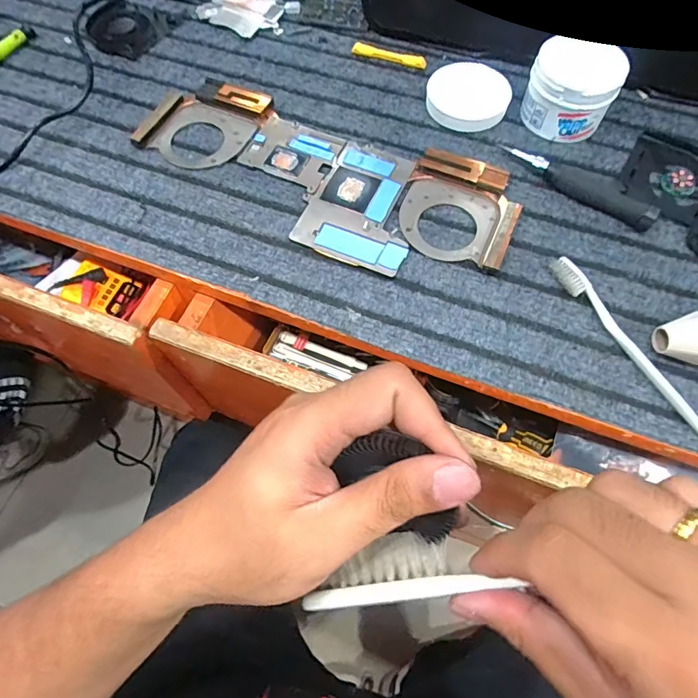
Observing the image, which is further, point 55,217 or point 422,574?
point 55,217

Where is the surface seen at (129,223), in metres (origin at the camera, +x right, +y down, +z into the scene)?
(-0.189, -0.108, 0.400)

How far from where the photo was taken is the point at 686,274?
0.374 metres

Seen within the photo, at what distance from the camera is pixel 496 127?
44.5cm

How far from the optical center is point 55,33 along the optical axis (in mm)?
516

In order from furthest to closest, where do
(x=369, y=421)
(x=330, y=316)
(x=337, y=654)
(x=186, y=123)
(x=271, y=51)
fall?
(x=337, y=654), (x=271, y=51), (x=186, y=123), (x=330, y=316), (x=369, y=421)

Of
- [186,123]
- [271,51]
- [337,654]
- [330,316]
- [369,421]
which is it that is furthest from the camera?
[337,654]

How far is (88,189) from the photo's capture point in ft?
1.371

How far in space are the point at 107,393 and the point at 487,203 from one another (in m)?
1.012

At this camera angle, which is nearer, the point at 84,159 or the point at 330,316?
the point at 330,316

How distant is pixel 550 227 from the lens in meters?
0.395

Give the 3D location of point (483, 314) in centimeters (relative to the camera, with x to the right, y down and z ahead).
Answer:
(10.4, -2.7, 36.0)

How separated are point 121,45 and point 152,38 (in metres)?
0.033

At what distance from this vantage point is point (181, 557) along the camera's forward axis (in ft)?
0.601

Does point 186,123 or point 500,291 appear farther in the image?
point 186,123

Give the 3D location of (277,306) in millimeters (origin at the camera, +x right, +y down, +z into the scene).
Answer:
(-56, -33, 366)

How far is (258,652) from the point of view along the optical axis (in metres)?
0.440

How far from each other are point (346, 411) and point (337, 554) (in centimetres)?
5.1

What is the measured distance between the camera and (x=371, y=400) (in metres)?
0.171

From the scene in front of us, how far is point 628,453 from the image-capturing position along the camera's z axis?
0.390m

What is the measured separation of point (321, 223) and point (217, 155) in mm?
132

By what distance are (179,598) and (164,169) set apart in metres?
0.377

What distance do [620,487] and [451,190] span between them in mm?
307
